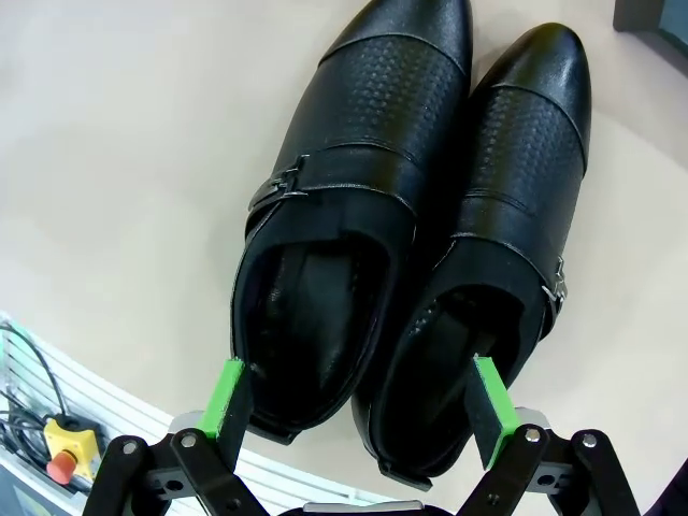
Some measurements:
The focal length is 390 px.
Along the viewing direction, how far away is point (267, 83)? 22.7 centimeters
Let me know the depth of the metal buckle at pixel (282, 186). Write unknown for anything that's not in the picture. 16.4 centimeters
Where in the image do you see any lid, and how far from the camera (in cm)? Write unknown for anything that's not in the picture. unknown
